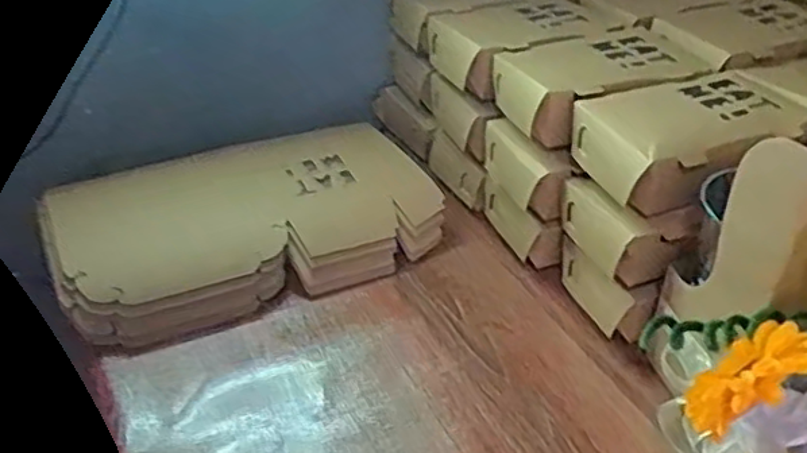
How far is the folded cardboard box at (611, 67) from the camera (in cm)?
63.2
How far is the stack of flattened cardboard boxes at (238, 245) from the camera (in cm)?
66.2
